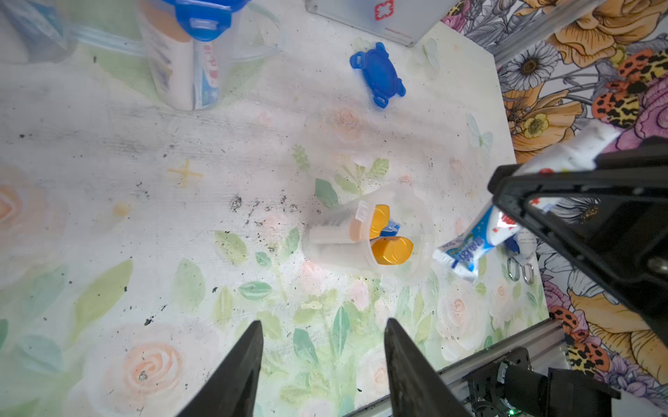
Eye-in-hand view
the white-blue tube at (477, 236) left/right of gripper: Right
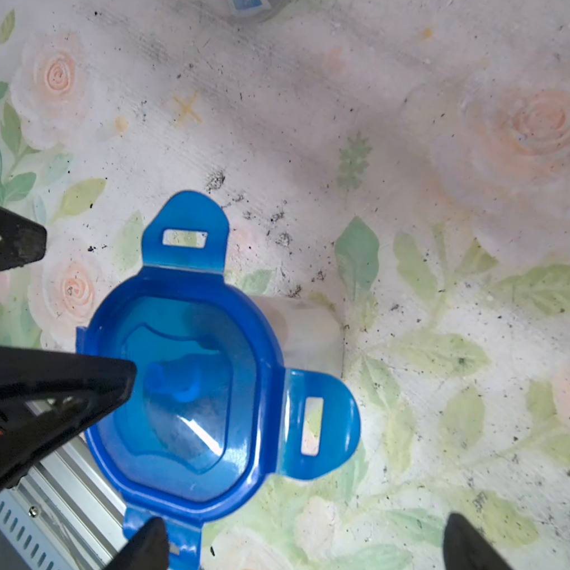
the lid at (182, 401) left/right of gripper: Left
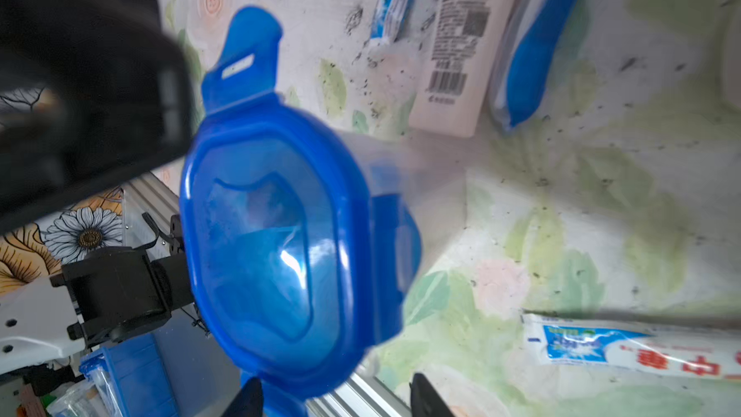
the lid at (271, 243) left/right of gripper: Left
